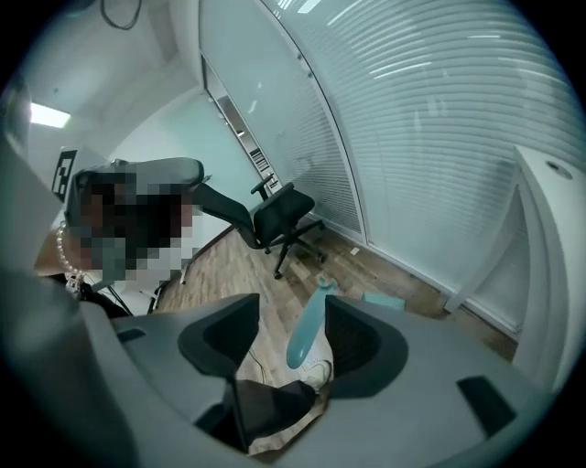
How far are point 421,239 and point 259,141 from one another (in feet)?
5.046

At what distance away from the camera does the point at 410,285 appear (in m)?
0.614

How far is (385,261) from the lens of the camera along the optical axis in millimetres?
799

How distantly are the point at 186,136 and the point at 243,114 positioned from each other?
1.260 metres

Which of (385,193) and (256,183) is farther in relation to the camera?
(256,183)

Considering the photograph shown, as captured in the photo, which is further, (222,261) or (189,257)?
(189,257)

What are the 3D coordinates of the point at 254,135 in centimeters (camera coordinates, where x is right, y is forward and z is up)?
(-41.6, 125.5, 98.2)

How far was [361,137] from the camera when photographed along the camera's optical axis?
485 millimetres

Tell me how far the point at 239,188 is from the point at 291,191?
1417 millimetres

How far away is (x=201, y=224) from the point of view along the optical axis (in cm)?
215.9

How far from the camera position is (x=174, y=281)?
210.8 cm

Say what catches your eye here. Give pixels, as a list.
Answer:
- handle [307,328]
- shoe [311,371]

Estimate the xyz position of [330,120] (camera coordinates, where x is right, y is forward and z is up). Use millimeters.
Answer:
(162, 500, 478)

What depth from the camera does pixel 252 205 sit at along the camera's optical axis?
2.398 metres

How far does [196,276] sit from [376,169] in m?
2.501

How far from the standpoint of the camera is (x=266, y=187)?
8.110 ft

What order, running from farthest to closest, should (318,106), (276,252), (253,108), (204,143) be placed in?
1. (204,143)
2. (276,252)
3. (253,108)
4. (318,106)

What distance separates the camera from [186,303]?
4.790 feet
